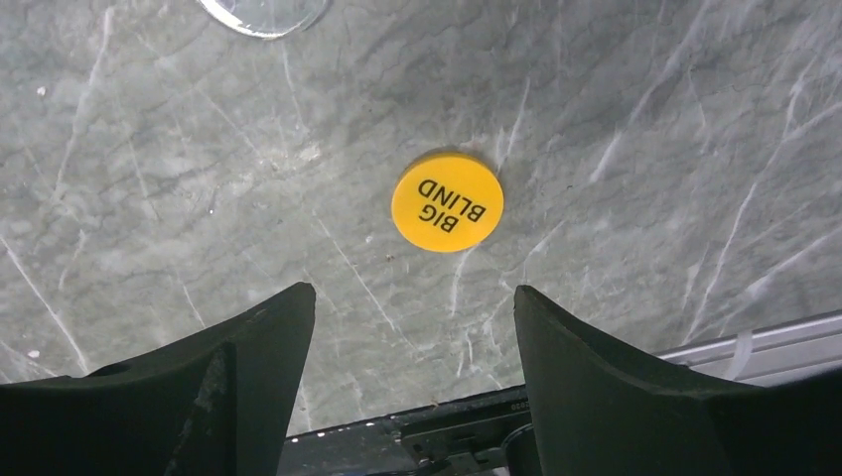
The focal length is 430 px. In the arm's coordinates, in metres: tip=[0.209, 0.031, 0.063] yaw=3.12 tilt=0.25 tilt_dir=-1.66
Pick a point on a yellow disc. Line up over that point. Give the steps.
Yellow disc: at (448, 190)
Spot straight below the gripper: (414, 207)
Error right in the picture ≈ 0.015 m
Error up in the picture ≈ 0.008 m
Picture right, in the arm's axes = (cos(yaw), sin(yaw)) = (cos(3.12), sin(3.12)) = (-1.000, 0.022)
Picture up, in the arm's axes = (-sin(yaw), cos(yaw)) = (-0.022, -1.000)
Move = error right × picture right + error up × picture up = 0.015 × (-1.000, 0.022) + 0.008 × (-0.022, -1.000) = (-0.015, -0.008) m
Target = tip + move = (0.209, 0.031) + (-0.015, -0.008) = (0.194, 0.023) m
Length of the move = √((-0.015)² + (-0.008)²) = 0.017 m
Lined up before the move (within 0.02 m)? 0.017 < 0.02, so yes
